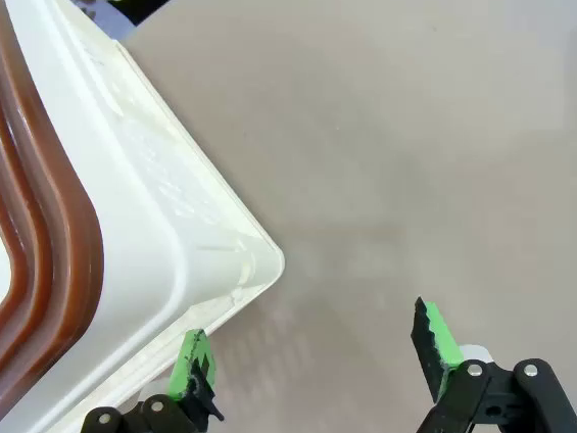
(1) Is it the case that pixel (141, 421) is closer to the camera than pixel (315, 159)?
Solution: Yes
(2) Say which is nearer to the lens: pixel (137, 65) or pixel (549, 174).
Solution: Pixel (549, 174)
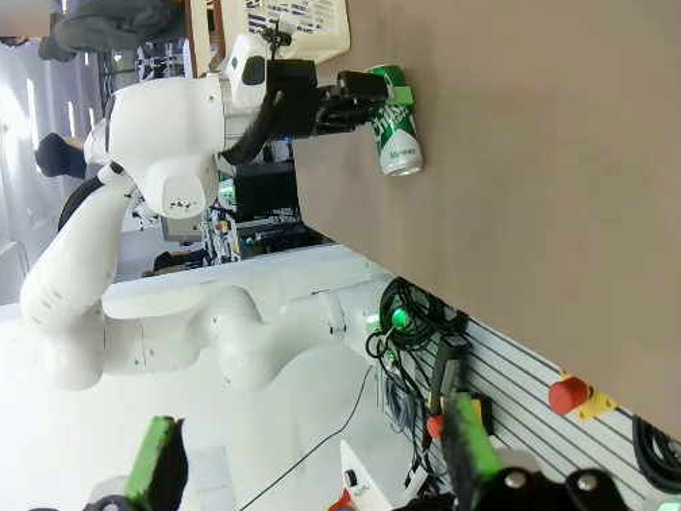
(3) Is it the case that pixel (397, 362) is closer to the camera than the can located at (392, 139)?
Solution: No
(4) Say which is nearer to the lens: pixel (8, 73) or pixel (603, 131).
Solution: Pixel (603, 131)
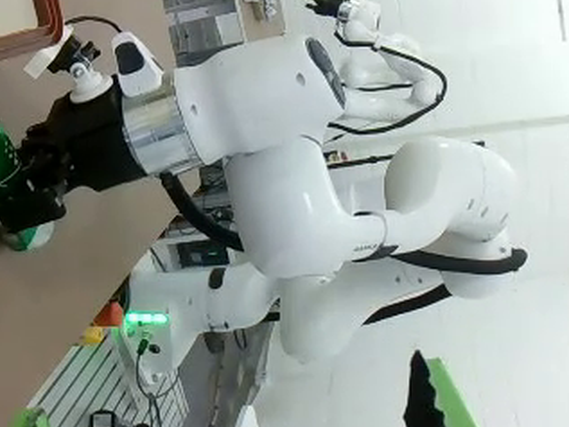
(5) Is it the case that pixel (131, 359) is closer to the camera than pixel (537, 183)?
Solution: Yes
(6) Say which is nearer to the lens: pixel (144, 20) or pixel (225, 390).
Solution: Pixel (144, 20)
